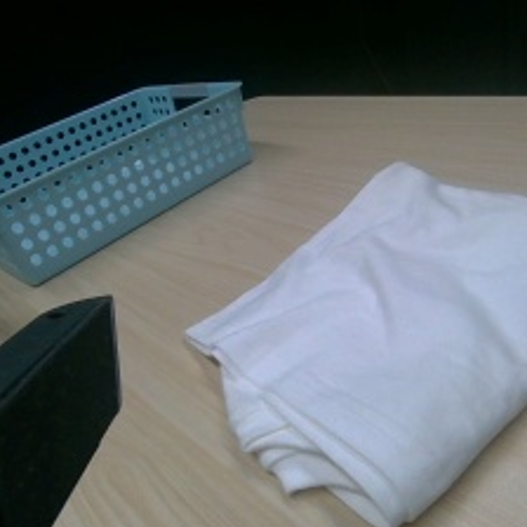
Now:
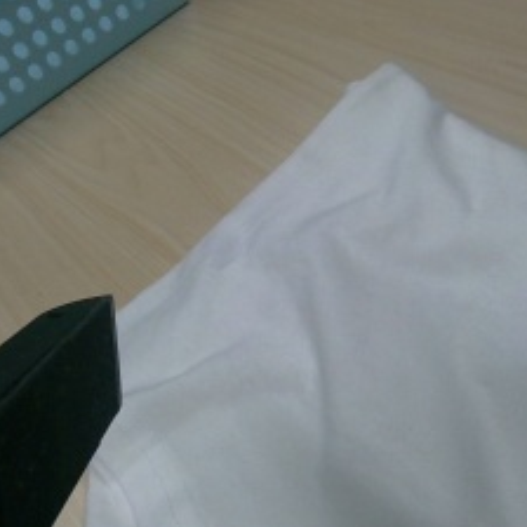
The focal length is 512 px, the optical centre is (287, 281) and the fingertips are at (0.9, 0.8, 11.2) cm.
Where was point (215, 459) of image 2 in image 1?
[311, 349]
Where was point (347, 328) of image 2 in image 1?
[393, 274]
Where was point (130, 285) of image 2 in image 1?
[233, 295]
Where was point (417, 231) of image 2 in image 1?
[430, 229]
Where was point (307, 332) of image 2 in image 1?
[367, 282]
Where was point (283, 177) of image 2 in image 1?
[339, 221]
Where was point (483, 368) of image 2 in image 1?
[483, 282]
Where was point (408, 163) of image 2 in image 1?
[418, 202]
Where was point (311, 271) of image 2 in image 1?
[366, 253]
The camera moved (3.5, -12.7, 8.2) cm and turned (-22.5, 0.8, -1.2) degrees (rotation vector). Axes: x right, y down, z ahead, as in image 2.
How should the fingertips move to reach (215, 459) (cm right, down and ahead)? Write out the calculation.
Same point in image 1: (311, 349)
Lens distortion: small
Corrected for the turn = (311, 349) rotated by (22.5, -0.8, 1.2) degrees = (305, 145)
Disparity in y = 145 − 459 = -314 px
Pixels from centre = 145 − 281 = -136 px
Depth = (focal length × move down − pixels from centre × move ahead) / disparity = (512 × (-12.7) − (-136) × 8.2) / (-314) = (-6502.4 − (-1115.2)) / (-314) = -5387.2 / (-314) = 17.2 cm
Right of the camera = (x − centre x) × depth / focal length = (215 − 287) × 17.2 / 512 = -2.4 cm
Down from the camera = (y − centre y) × depth / focal length = (459 − 281) × 17.2 / 512 = 6.0 cm
From the fingertips = (right, down, depth) − fingertips = (-2.4, 6.0, 17.2) − (0.9, 0.8, 11.2) = (-3.3, 5.2, 6.0) cm
Between the fingers? no
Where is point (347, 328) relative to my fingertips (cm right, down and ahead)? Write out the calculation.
Same point in image 1: (393, 274)
Lens distortion: small
Corrected for the turn = (393, 274) rotated by (22.5, -0.8, 1.2) degrees = (397, 64)
Disparity in y = 64 − 328 = -264 px
Pixels from centre = 64 − 281 = -217 px
Depth = (focal length × move down − pixels from centre × move ahead) / disparity = (512 × (-12.7) − (-217) × 8.2) / (-264) = (-6502.4 − (-1779.4)) / (-264) = -4723 / (-264) = 17.9 cm
Right of the camera = (x − centre x) × depth / focal length = (347 − 287) × 17.9 / 512 = 2.1 cm
Down from the camera = (y − centre y) × depth / focal length = (328 − 281) × 17.9 / 512 = 1.6 cm
From the fingertips = (right, down, depth) − fingertips = (2.1, 1.6, 17.9) − (0.9, 0.8, 11.2) = (1.2, 0.8, 6.7) cm
Between the fingers? no
